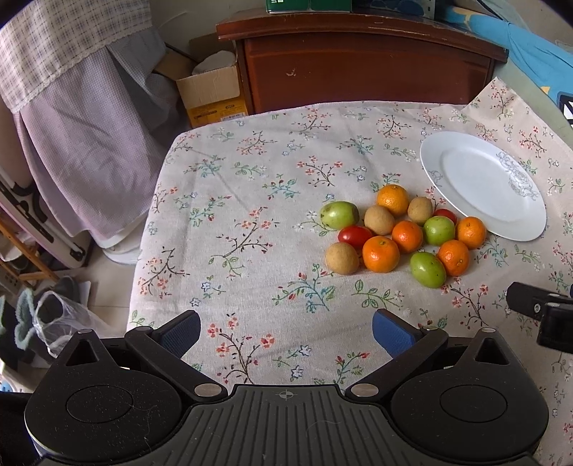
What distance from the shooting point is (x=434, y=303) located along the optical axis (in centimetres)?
20.4

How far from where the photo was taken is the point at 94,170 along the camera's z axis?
42.9 cm

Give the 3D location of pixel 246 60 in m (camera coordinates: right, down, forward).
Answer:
(-0.061, -0.279, 0.324)

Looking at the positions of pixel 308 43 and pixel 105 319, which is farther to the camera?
pixel 105 319

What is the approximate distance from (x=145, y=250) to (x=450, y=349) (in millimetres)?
278

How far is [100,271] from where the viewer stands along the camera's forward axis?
0.658 metres

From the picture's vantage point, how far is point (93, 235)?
0.541 m

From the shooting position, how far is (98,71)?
0.995 feet

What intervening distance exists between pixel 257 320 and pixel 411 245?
0.149 metres

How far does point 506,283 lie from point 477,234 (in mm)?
62

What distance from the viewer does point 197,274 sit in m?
0.240

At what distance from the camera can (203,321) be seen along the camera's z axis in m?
0.211

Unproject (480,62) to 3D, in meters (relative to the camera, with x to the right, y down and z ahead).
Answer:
(0.346, -0.332, 0.294)

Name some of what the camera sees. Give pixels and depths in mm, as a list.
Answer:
- flowered tablecloth [251,201]: 289 mm
- white plate [466,158]: 307 mm
- green fruit [428,269]: 200 mm

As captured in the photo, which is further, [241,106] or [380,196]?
[241,106]

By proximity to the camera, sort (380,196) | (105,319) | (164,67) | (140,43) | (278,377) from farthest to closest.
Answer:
(105,319), (164,67), (140,43), (380,196), (278,377)

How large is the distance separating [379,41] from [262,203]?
1.003 feet

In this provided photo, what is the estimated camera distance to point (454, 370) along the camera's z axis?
61 mm
